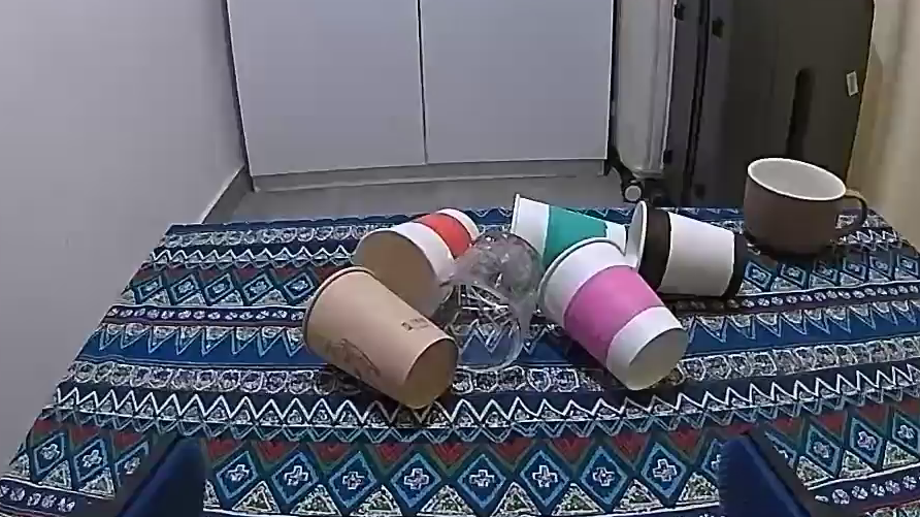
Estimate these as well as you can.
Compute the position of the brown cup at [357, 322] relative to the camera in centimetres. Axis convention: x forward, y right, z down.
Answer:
(39.5, -6.9, 3.8)
